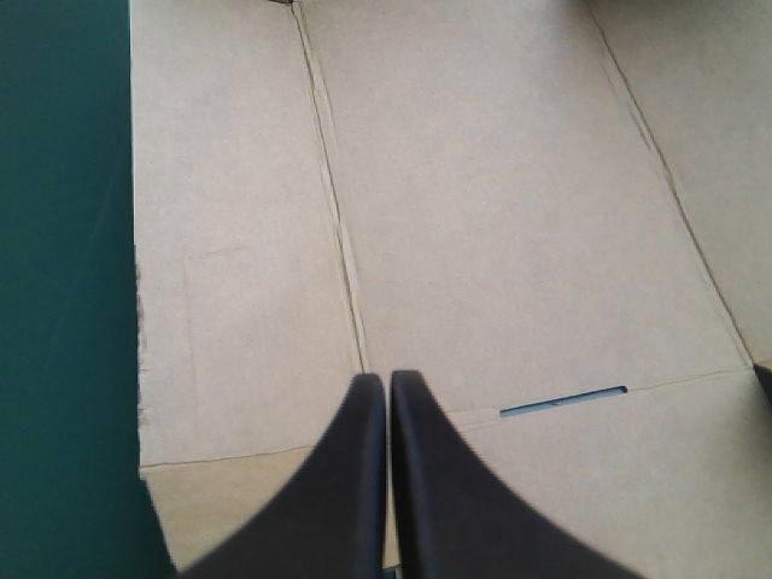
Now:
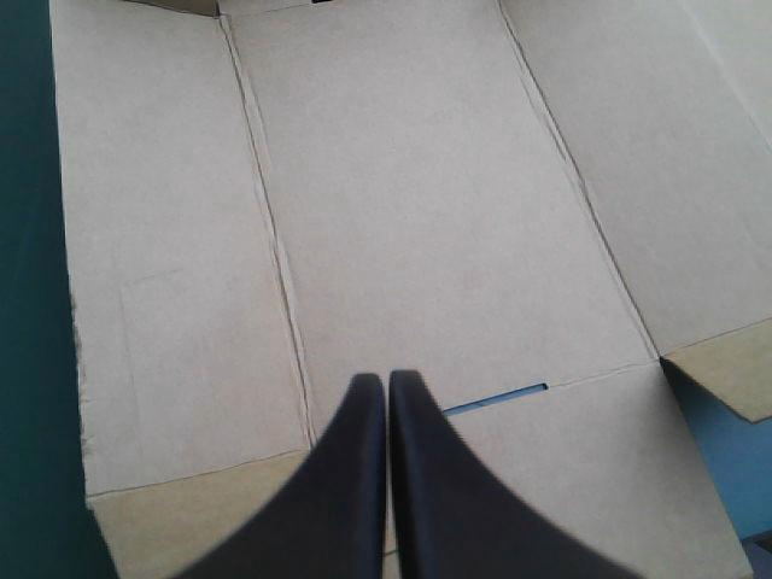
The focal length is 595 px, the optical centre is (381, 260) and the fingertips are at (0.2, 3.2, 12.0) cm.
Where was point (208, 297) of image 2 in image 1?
[270, 276]
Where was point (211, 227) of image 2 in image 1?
[276, 207]
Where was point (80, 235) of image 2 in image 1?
[147, 207]
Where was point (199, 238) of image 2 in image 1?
[264, 217]
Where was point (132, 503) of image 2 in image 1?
[185, 477]
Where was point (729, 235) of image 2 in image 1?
out of view
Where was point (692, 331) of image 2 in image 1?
out of view
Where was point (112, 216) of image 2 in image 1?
[180, 191]
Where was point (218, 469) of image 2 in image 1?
[274, 451]
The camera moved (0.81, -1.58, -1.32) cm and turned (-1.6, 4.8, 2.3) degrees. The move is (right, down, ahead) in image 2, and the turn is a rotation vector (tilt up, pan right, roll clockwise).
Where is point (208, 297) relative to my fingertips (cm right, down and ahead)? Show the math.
In image 1: (270, 276)
Lens distortion: small
Without the rotation = (270, 276) rotated by (1.6, -4.8, -2.3) degrees = (218, 265)
Shift in y = 265 − 297 = -32 px
Pixels from centre = 265 − 260 = 5 px
Depth = (focal length × move down − pixels from centre × move ahead) / shift = (595 × (-1.58) − 5 × (-1.32)) / (-32) = (-940.1 − (-6.6)) / (-32) = -933.5 / (-32) = 29.2 cm
Right of the camera = (x − centre x) × depth / focal length = (208 − 381) × 29.2 / 595 = -8.5 cm
Down from the camera = (y − centre y) × depth / focal length = (297 − 260) × 29.2 / 595 = 1.8 cm
From the fingertips = (right, down, depth) − fingertips = (-8.5, 1.8, 29.2) − (0.2, 3.2, 12.0) = (-8.7, -1.4, 17.2) cm
Is that point where the fingertips would close? no
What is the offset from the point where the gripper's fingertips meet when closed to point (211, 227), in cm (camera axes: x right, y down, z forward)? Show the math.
In image 1: (276, 207)
Lens distortion: small
Without the rotation = (276, 207) rotated by (1.6, -4.8, -2.3) degrees = (221, 194)
Shift in y = 194 − 227 = -33 px
Pixels from centre = 194 − 260 = -66 px
Depth = (focal length × move down − pixels from centre × move ahead) / shift = (595 × (-1.58) − (-66) × (-1.32)) / (-33) = (-940.1 − 87.12) / (-33) = -1027.22 / (-33) = 31.1 cm
Right of the camera = (x − centre x) × depth / focal length = (211 − 381) × 31.1 / 595 = -8.9 cm
Down from the camera = (y − centre y) × depth / focal length = (227 − 260) × 31.1 / 595 = -1.7 cm
From the fingertips = (right, down, depth) − fingertips = (-8.9, -1.7, 31.1) − (0.2, 3.2, 12.0) = (-9.1, -4.9, 19.1) cm
Is that point where the fingertips would close? no
